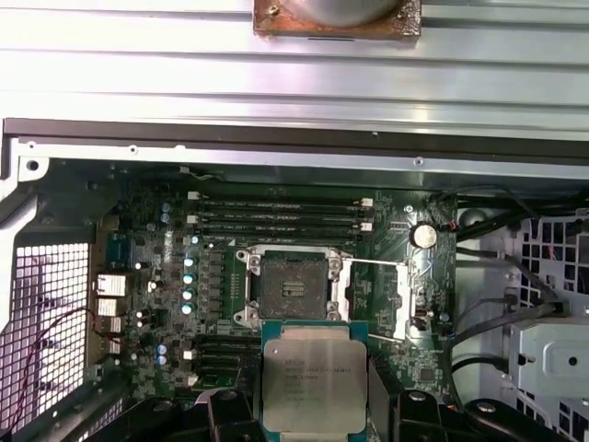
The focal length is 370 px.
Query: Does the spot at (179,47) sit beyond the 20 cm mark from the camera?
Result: Yes.
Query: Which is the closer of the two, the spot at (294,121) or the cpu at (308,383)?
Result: The cpu at (308,383).
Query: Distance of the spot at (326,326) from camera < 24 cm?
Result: Yes.
